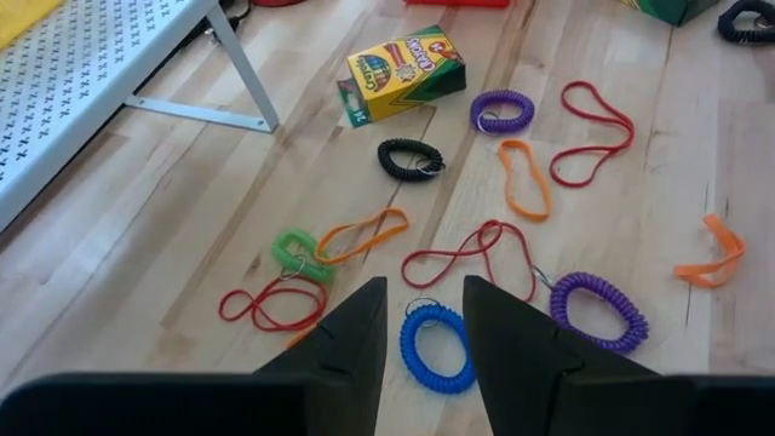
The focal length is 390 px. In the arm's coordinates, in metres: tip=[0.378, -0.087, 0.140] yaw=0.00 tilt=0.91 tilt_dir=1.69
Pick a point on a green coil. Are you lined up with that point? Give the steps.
Green coil: pixel (299, 265)
Spot straight below the gripper: (446, 382)
Error right in the image ≈ -0.105 m
Error up in the image ≈ 0.088 m
Image right, in the arm's axes = (cos(yaw), sin(yaw)) = (cos(0.00), sin(0.00)) = (1.000, 0.000)
Image up, in the arm's axes = (-sin(yaw), cos(yaw)) = (0.000, 1.000)
Move = error right × image right + error up × image up = -0.105 × (1.000, 0.000) + 0.088 × (0.000, 1.000) = (-0.105, 0.088) m
Goal = tip + move = (0.378, -0.087) + (-0.105, 0.088) = (0.273, 0.001) m
Length of the move = √((-0.105)² + 0.088²) = 0.137 m
Lined up (within 0.02 m)? 0.137 ≥ 0.02, so no
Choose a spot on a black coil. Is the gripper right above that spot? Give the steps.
Black coil: pixel (407, 145)
Spot straight below the gripper: (446, 382)
Error right in the image ≈ -0.019 m
Error up in the image ≈ 0.193 m
Image right, in the arm's axes = (cos(yaw), sin(yaw)) = (cos(0.00), sin(0.00)) = (1.000, 0.000)
Image up, in the arm's axes = (-sin(yaw), cos(yaw)) = (0.000, 1.000)
Move = error right × image right + error up × image up = -0.019 × (1.000, 0.000) + 0.193 × (0.000, 1.000) = (-0.019, 0.193) m
Goal = tip + move = (0.378, -0.087) + (-0.019, 0.193) = (0.359, 0.106) m
Length of the move = √((-0.019)² + 0.193²) = 0.194 m
Lined up (within 0.02 m)? 0.194 ≥ 0.02, so no
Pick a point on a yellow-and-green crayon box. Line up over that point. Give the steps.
Yellow-and-green crayon box: pixel (407, 72)
Spot straight below the gripper: (446, 382)
Error right in the image ≈ -0.015 m
Error up in the image ≈ 0.263 m
Image right, in the arm's axes = (cos(yaw), sin(yaw)) = (cos(0.00), sin(0.00)) = (1.000, 0.000)
Image up, in the arm's axes = (-sin(yaw), cos(yaw)) = (0.000, 1.000)
Move = error right × image right + error up × image up = -0.015 × (1.000, 0.000) + 0.263 × (0.000, 1.000) = (-0.015, 0.263) m
Goal = tip + move = (0.378, -0.087) + (-0.015, 0.263) = (0.363, 0.176) m
Length of the move = √((-0.015)² + 0.263²) = 0.263 m
Lined up before the move (within 0.02 m)? 0.263 ≥ 0.02, so no
